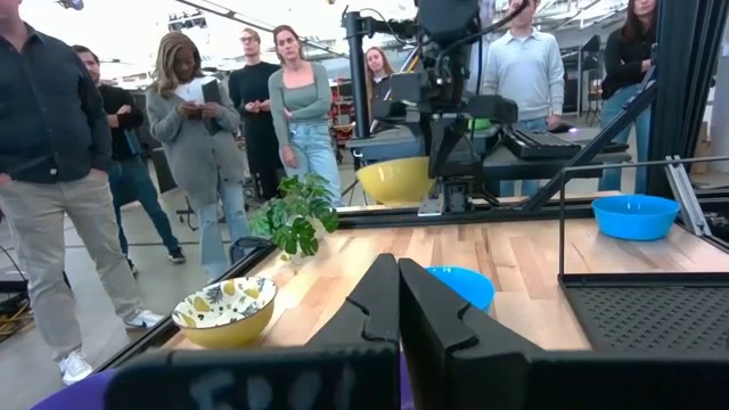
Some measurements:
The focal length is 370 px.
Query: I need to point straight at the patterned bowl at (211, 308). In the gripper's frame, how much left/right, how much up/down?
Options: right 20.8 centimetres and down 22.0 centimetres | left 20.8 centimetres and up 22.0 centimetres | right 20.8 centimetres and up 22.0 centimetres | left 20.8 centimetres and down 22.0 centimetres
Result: left 20.8 centimetres and down 22.0 centimetres
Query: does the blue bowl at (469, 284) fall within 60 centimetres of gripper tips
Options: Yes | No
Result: Yes
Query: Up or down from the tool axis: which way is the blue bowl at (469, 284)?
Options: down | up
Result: down
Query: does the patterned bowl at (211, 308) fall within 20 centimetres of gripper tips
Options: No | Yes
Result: No
